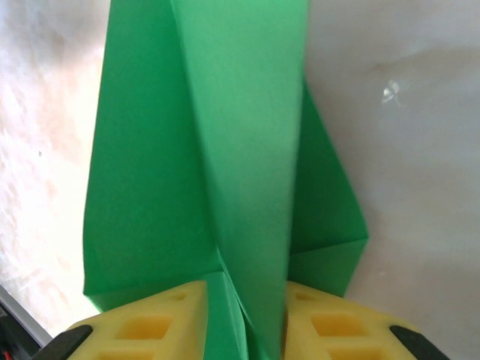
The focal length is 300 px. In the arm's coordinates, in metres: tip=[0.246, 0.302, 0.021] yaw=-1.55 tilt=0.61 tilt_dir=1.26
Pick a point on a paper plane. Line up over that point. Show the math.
Paper plane: pixel (150, 187)
Going straight down, the gripper lands at: (242, 294)
Offset right in the picture ≈ -0.036 m
Offset up in the picture ≈ 0.031 m
Picture right, in the arm's axes = (cos(yaw), sin(yaw)) = (cos(-1.55), sin(-1.55)) = (0.021, -1.000)
Picture up, in the arm's axes = (-sin(yaw), cos(yaw)) = (1.000, 0.021)
Move = offset right × picture right + offset up × picture up = -0.036 × (0.021, -1.000) + 0.031 × (1.000, 0.021) = (0.030, 0.037) m
New position = tip + move = (0.246, 0.302) + (0.030, 0.037) = (0.276, 0.339) m
Length of the move = √(0.030² + 0.037²) = 0.048 m
Lined up already (within 0.02 m)? 0.048 ≥ 0.02, so no
